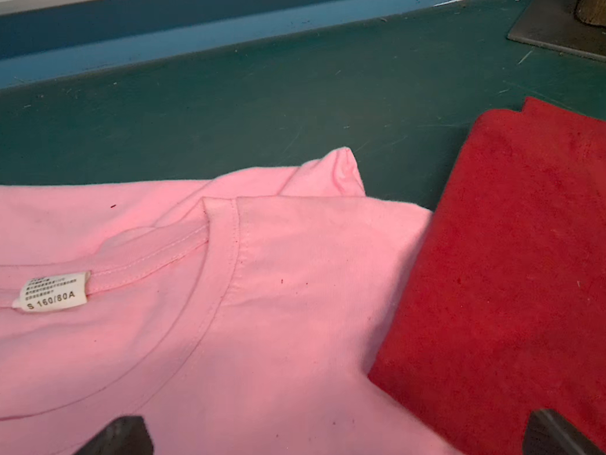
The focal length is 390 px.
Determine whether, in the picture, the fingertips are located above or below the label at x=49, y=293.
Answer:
below
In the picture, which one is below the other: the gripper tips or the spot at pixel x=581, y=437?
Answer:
the spot at pixel x=581, y=437
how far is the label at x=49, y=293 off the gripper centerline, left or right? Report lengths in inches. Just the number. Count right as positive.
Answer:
-5.6
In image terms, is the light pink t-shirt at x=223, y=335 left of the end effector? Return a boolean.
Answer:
true
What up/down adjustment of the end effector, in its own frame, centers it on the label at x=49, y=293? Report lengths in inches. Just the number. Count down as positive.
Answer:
1.8
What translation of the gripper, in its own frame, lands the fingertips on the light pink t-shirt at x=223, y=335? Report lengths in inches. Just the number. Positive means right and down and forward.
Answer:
(-2.0, 1.8, 2.4)
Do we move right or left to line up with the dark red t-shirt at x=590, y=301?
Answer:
right
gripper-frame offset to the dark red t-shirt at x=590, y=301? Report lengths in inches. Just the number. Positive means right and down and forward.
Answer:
(4.4, 1.4, 2.7)
